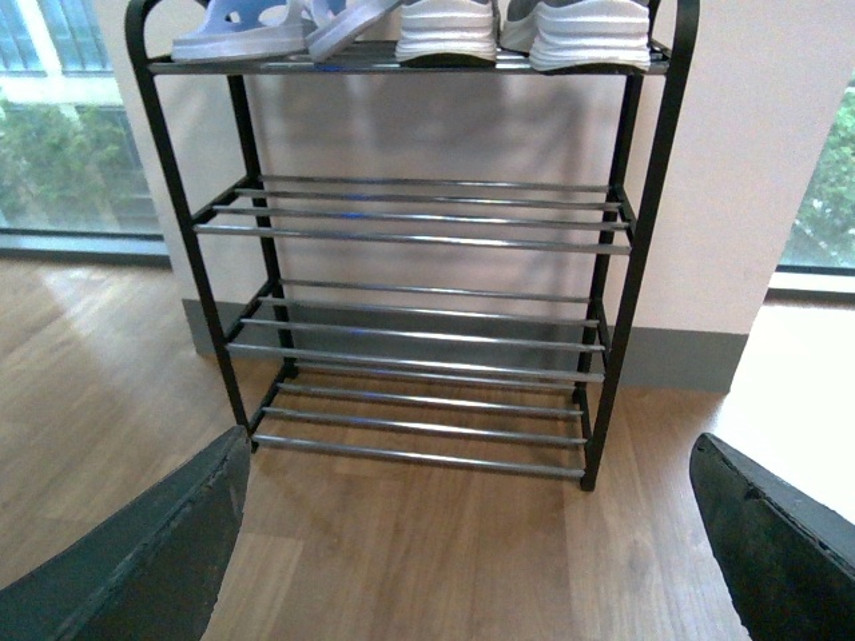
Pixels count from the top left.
Prompt: Operator question: is the sneakers located at (521,27) to the gripper's left in this view?
[a] No
[b] Yes
Response: a

Prompt: According to the camera on the gripper, do we move up or down to point at the sneakers located at (521,27)?
[a] down
[b] up
Response: b

Prompt: Determine the axial distance between the fingertips and the sneakers located at (521,27).
[a] 0.899 meters
[b] 0.435 meters
[c] 0.210 meters
[d] 1.859 meters
Response: b

